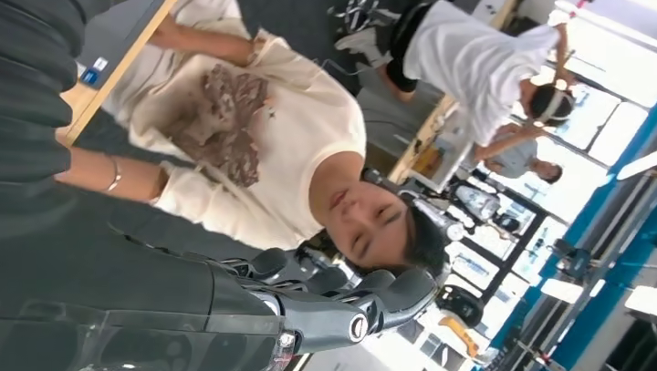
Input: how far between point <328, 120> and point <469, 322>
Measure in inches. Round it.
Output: 58 in
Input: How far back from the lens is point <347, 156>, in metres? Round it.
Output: 0.78 m
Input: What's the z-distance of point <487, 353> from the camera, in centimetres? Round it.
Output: 172 cm
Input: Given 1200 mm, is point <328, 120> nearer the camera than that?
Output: yep
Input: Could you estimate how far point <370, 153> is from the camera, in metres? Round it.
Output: 2.83 m
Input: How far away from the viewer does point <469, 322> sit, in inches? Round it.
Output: 72 in
